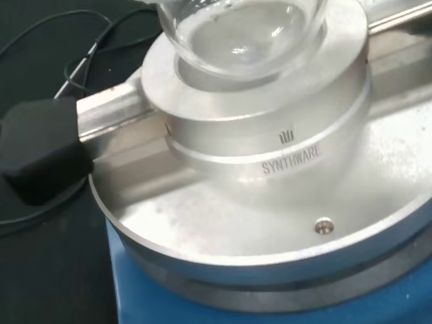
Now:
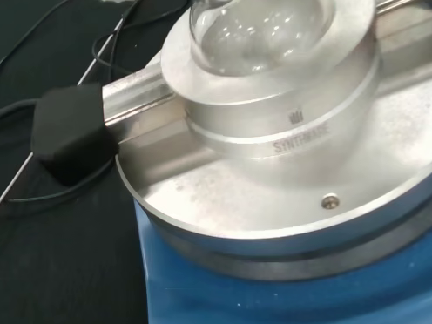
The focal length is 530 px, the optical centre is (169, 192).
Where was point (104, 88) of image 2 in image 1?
[78, 102]
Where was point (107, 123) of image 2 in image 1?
[82, 138]
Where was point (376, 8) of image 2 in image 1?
[368, 28]
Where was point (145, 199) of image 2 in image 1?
[121, 221]
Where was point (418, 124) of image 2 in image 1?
[414, 148]
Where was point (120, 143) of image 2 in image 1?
[95, 161]
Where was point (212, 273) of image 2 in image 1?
[191, 304]
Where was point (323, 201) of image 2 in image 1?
[316, 226]
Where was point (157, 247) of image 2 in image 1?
[131, 275]
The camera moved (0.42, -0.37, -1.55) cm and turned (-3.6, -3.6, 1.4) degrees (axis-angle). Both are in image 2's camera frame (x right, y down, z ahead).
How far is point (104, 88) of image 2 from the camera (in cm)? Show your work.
Match in image 1: (78, 102)
Lens distortion: small
Corrected for the turn = (78, 102) rotated by (3.6, 3.6, -1.4) degrees = (108, 70)
Shift in y = 70 − 88 = -18 px
Pixels from centre = 70 − 192 = -122 px
Depth = (focal length × move down − pixels from centre × move ahead) ÷ shift = (530 × (-0.37) − (-122) × (-1.55)) ÷ (-18) = (-196.1 − 189.1) ÷ (-18) = -385.2 ÷ (-18) = 21.4 cm
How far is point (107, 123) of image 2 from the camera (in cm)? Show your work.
Match in image 1: (82, 138)
Lens distortion: small
Corrected for the turn = (82, 138) rotated by (3.6, 3.6, -1.4) degrees = (114, 106)
Shift in y = 106 − 123 = -17 px
Pixels from centre = 106 − 192 = -86 px
Depth = (focal length × move down − pixels from centre × move ahead) ÷ shift = (530 × (-0.37) − (-86) × (-1.55)) ÷ (-17) = (-196.1 − 133.3) ÷ (-17) = -329.4 ÷ (-17) = 19.4 cm
